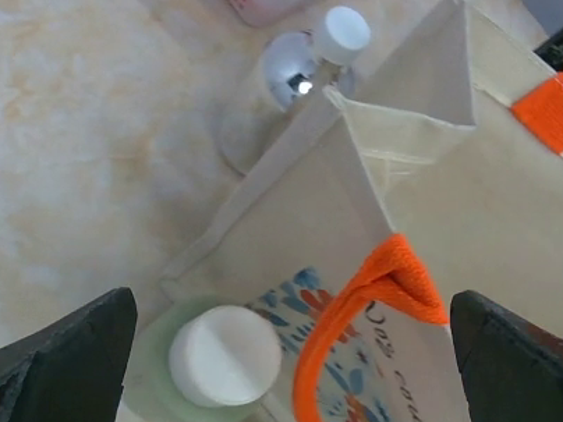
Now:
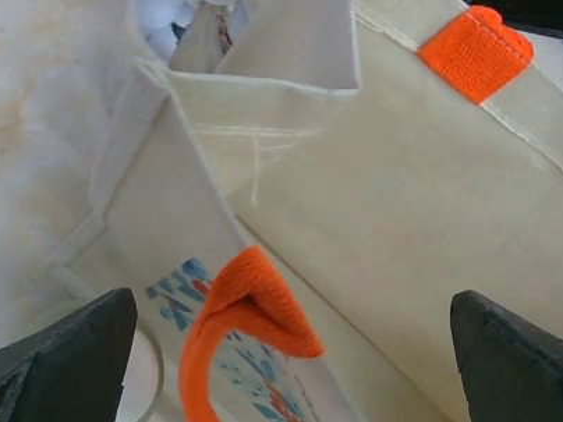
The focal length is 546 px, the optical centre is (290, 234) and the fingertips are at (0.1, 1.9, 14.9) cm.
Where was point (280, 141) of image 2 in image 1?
[404, 167]
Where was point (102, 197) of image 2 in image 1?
[236, 209]
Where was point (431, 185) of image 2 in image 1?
[509, 226]
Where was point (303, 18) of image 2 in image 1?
[422, 75]
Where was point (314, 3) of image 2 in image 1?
[429, 63]
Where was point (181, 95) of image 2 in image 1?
[350, 117]
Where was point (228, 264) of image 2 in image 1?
[380, 245]
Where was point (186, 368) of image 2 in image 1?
[314, 347]
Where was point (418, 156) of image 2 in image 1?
[501, 199]
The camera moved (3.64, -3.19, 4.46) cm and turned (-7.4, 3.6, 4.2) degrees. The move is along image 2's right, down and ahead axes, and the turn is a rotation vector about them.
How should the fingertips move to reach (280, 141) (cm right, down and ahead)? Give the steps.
Match in image 1: (404, 167)
Lens distortion: small
Corrected for the turn = (404, 167) rotated by (7.4, -3.6, -4.2) degrees = (363, 88)
Shift in x = 363 − 280 = 83 px
Pixels from centre = 363 − 290 = 73 px
Depth = (focal length × move right − pixels from centre × move ahead) / shift = (546 × 3.64 − 73 × 4.46) / 83 = (1987.44 − 325.58) / 83 = 1661.86 / 83 = 20.0 cm
Right of the camera = (x − centre x) × depth / focal length = (280 − 290) × 20.0 / 546 = -0.4 cm
Down from the camera = (y − centre y) × depth / focal length = (141 − 234) × 20.0 / 546 = -3.4 cm
From the fingertips = (right, down, depth) − fingertips = (-0.4, -3.4, 20.0) − (0.1, 1.9, 14.9) = (-0.5, -5.3, 5.1) cm
Between the fingers? no
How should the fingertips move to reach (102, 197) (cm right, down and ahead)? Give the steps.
Match in image 1: (236, 209)
Lens distortion: small
Corrected for the turn = (236, 209) rotated by (7.4, -3.6, -4.2) degrees = (196, 142)
Shift in x = 196 − 102 = 94 px
Pixels from centre = 196 − 290 = -94 px
Depth = (focal length × move right − pixels from centre × move ahead) / shift = (546 × 3.64 − (-94) × 4.46) / 94 = (1987.44 − (-419.24)) / 94 = 2406.68 / 94 = 25.6 cm
Right of the camera = (x − centre x) × depth / focal length = (102 − 290) × 25.6 / 546 = -8.8 cm
Down from the camera = (y − centre y) × depth / focal length = (197 − 234) × 25.6 / 546 = -1.7 cm
From the fingertips = (right, down, depth) − fingertips = (-8.8, -1.7, 25.6) − (0.1, 1.9, 14.9) = (-8.9, -3.6, 10.7) cm
Between the fingers? no
